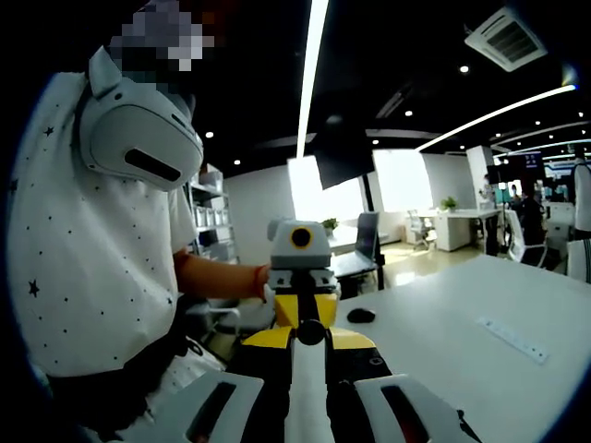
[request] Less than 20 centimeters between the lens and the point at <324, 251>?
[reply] No
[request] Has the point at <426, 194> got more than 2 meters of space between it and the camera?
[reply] Yes
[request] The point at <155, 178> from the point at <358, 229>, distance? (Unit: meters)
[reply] 1.085 meters
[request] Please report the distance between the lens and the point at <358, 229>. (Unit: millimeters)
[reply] 1125 millimeters
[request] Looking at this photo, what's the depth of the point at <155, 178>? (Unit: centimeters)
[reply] 14.1 centimeters
